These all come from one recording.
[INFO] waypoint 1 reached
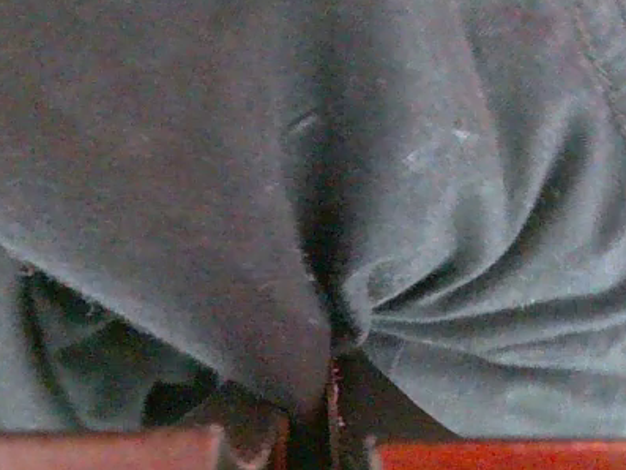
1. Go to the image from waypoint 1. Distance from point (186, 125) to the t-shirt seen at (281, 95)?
20 mm
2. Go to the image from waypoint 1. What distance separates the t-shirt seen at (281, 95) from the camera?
114 mm
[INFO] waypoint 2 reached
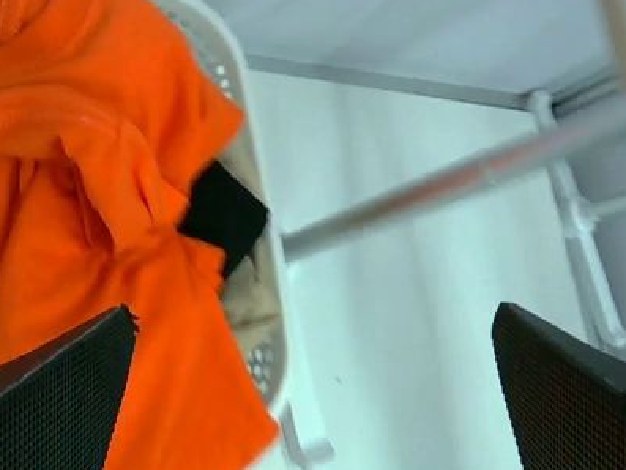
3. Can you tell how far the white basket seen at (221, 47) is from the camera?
493 mm
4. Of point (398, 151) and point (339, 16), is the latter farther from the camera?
no
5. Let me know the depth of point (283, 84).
626 mm
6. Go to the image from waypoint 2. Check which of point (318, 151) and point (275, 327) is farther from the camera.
point (318, 151)
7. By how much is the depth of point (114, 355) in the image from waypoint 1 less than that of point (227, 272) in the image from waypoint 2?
279 mm
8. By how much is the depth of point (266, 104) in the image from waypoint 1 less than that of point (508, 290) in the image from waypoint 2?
629 mm
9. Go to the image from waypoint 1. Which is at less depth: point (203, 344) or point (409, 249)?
point (203, 344)
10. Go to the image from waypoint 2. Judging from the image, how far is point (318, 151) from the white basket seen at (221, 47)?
169 mm
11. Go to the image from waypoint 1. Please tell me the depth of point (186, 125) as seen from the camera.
104 mm
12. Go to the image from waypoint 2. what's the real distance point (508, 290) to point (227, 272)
450 mm
